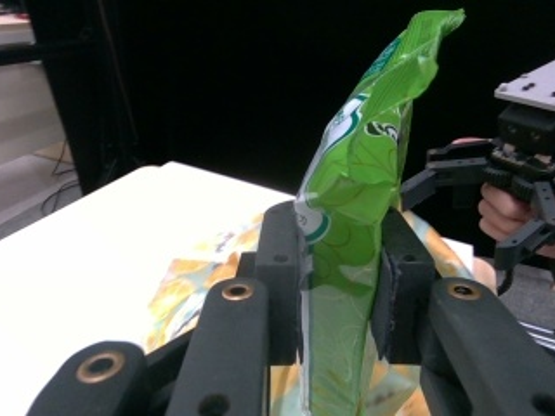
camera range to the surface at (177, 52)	1.414 m
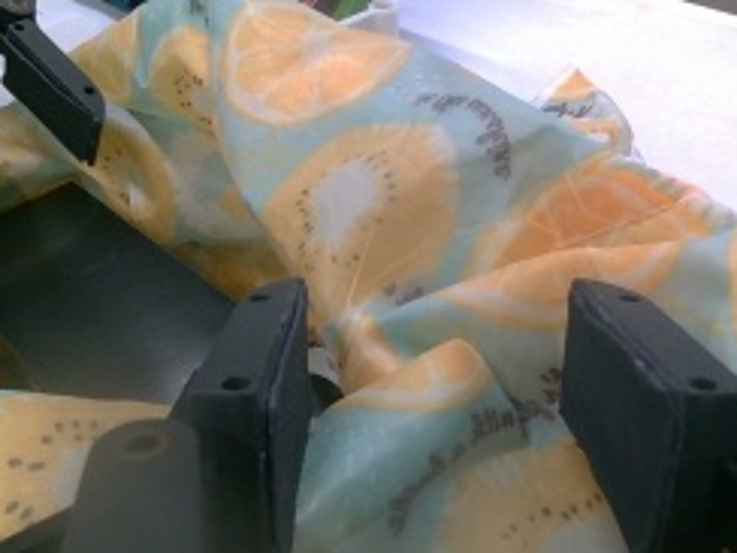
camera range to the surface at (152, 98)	0.214 m
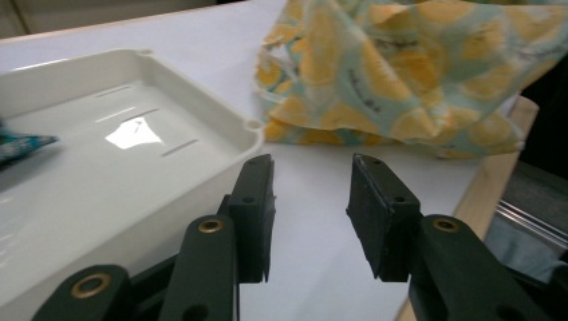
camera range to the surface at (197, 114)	0.284 m
